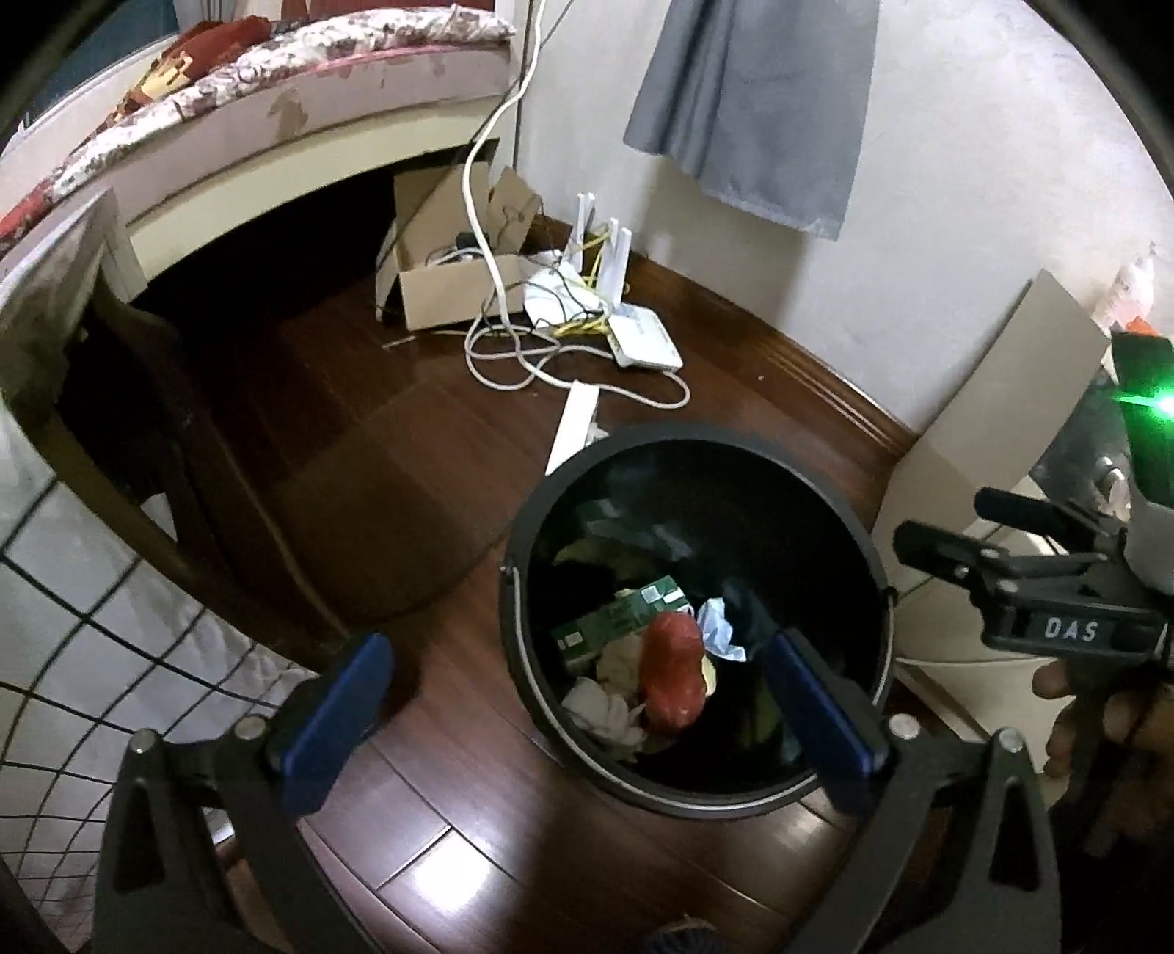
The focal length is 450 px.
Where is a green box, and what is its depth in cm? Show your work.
Pixel: (616, 618)
Edge pixels: (559, 651), (680, 588)
Apparent size = √((680 - 559)² + (651 - 588)²) = 136 px
Actual size ≈ 12.8 cm
Depth = focal length · actual size / apparent size = 450 · 12.8 / 136 = 42.4 cm
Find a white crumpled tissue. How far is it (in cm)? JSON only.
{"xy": [602, 700], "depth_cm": 34.5}
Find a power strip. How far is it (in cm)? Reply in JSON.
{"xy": [576, 430], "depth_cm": 51.3}
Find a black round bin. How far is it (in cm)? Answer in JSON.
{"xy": [845, 530], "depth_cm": 27.4}
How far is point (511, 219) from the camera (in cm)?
66.3
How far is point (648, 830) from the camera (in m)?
0.345
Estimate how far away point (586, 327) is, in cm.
65.3
